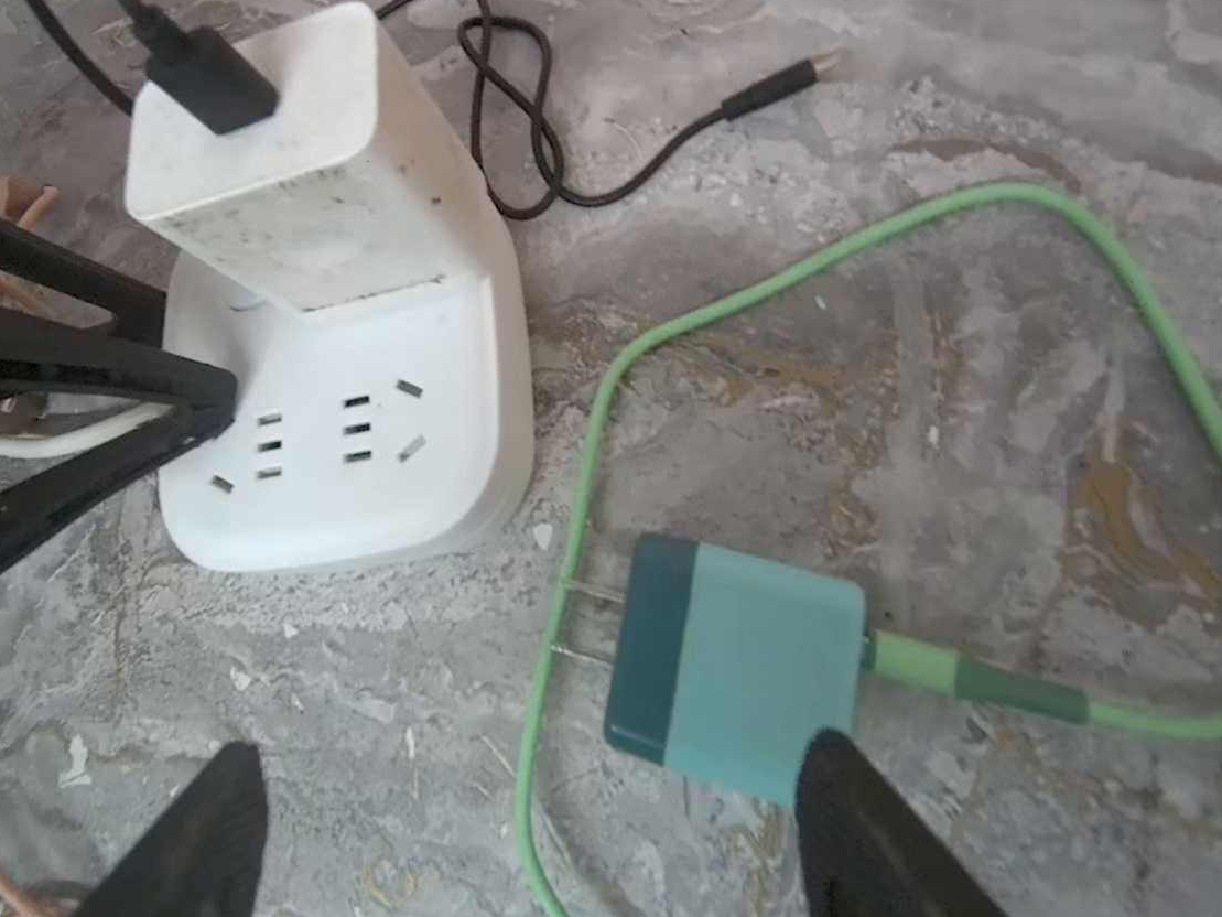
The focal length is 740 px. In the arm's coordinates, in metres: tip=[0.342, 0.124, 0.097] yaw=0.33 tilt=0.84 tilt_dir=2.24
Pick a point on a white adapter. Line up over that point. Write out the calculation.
White adapter: at (348, 277)
Spot straight below the gripper: (608, 718)
Gap right in the picture ≈ -0.049 m
Gap up in the picture ≈ 0.085 m
Picture right, in the arm's axes = (cos(yaw), sin(yaw)) = (cos(0.33), sin(0.33)) = (0.946, 0.324)
Picture up, in the arm's axes = (-sin(yaw), cos(yaw)) = (-0.324, 0.946)
Move = gap right × picture right + gap up × picture up = -0.049 × (0.946, 0.324) + 0.085 × (-0.324, 0.946) = (-0.074, 0.065) m
Goal = tip + move = (0.342, 0.124) + (-0.074, 0.065) = (0.268, 0.189) m
Distance to move = √((-0.074)² + 0.065²) = 0.098 m
Already lined up (within 0.02 m)? 0.098 ≥ 0.02, so no
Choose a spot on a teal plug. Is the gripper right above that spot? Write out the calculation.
Teal plug: at (745, 635)
Spot straight below the gripper: (608, 718)
Gap right in the picture ≈ 0.028 m
Gap up in the picture ≈ 0.015 m
Picture right, in the arm's axes = (cos(yaw), sin(yaw)) = (cos(0.33), sin(0.33)) = (0.946, 0.324)
Picture up, in the arm's axes = (-sin(yaw), cos(yaw)) = (-0.324, 0.946)
Move = gap right × picture right + gap up × picture up = 0.028 × (0.946, 0.324) + 0.015 × (-0.324, 0.946) = (0.022, 0.023) m
Goal = tip + move = (0.342, 0.124) + (0.022, 0.023) = (0.364, 0.147) m
Distance to move = √(0.022² + 0.023²) = 0.032 m
Lined up (within 0.02 m)? 0.032 ≥ 0.02, so no
